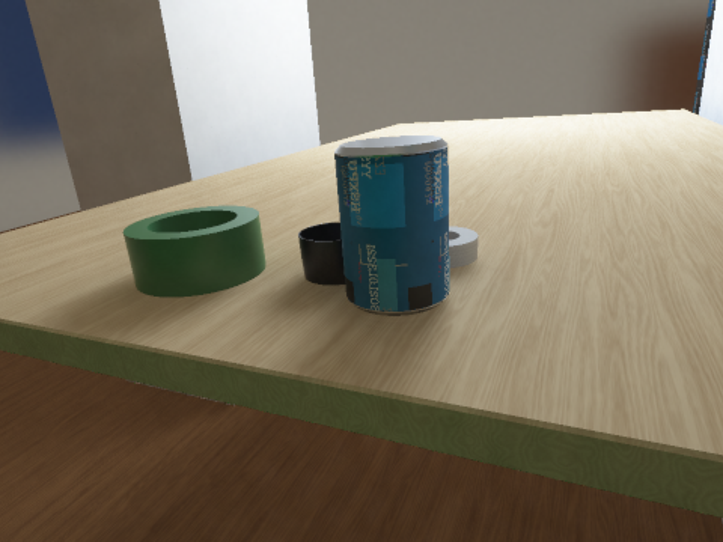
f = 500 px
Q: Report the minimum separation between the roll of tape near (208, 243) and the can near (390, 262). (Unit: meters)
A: 0.094 m.
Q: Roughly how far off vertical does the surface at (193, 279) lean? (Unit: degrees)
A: 0 degrees.
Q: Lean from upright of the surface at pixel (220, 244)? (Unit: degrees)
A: 0 degrees.
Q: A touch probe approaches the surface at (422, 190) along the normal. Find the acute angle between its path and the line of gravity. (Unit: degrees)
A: 90 degrees.
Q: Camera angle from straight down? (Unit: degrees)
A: 70 degrees.
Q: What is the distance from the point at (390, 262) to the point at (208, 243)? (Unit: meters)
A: 0.153 m.
